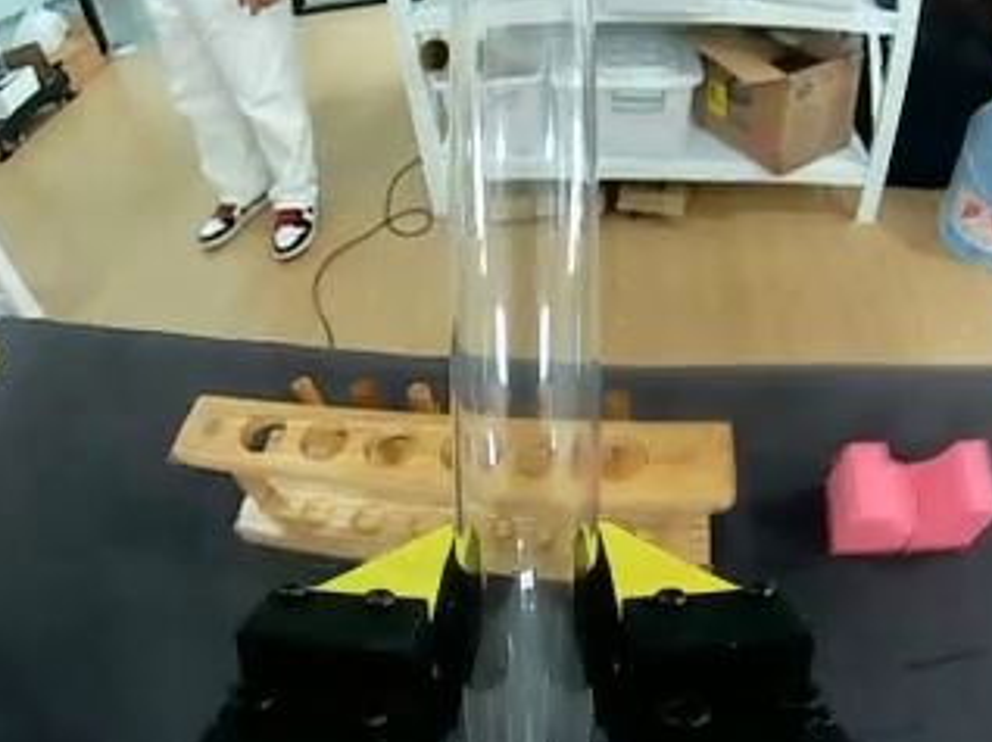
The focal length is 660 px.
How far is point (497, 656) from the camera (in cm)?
9.5
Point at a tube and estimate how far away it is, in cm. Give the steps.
Position in the image: (519, 79)
Endpoints: (457, 442), (597, 442)
Size in the image = 597 - 457 = 140 px
Actual size ≈ 2.2 cm
Depth = focal length * actual size / size in the image = 660 * 2.2 / 140 = 10.4 cm
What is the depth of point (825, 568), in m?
0.282
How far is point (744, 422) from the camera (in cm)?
35.0
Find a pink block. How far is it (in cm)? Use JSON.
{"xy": [875, 515], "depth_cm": 26.3}
